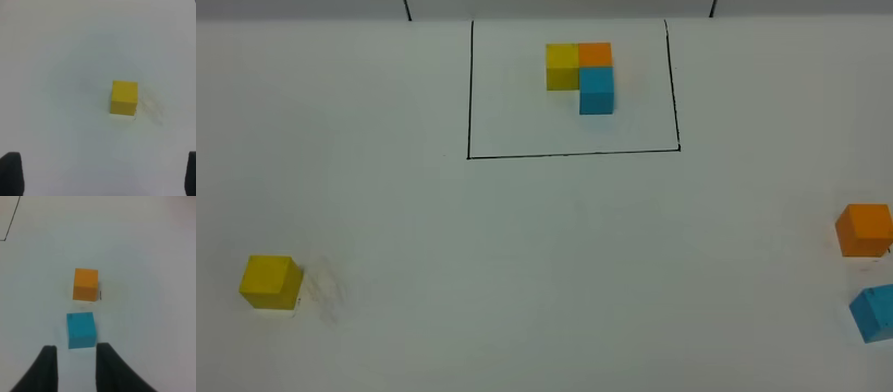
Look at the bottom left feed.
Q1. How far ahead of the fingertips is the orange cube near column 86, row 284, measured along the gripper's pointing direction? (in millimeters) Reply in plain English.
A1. In the gripper's forward direction, the gap from the tips to the orange cube near column 86, row 284 measures 280 mm.

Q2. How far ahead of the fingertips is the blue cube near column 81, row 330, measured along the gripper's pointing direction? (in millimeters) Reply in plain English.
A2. In the gripper's forward direction, the gap from the tips to the blue cube near column 81, row 330 measures 210 mm.

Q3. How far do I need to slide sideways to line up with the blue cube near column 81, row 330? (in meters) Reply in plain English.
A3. The sideways correction needed to align the end effector with the blue cube near column 81, row 330 is 0.026 m right.

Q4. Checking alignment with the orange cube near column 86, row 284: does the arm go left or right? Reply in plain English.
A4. To bring the tool in line with the orange cube near column 86, row 284, nudge it right.

